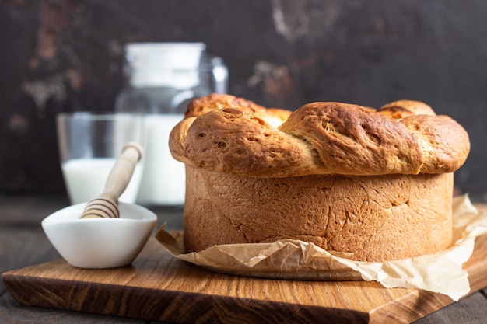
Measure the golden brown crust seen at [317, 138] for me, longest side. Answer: 20.4 centimeters
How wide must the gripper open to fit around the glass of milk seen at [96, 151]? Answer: 9.9 centimeters
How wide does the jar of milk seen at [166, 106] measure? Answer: 12.3 centimeters
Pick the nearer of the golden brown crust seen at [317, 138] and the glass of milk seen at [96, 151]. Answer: the golden brown crust
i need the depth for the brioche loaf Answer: 64.3 centimeters
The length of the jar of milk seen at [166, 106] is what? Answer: 18.7 centimeters
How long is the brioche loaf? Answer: 19.9 centimeters
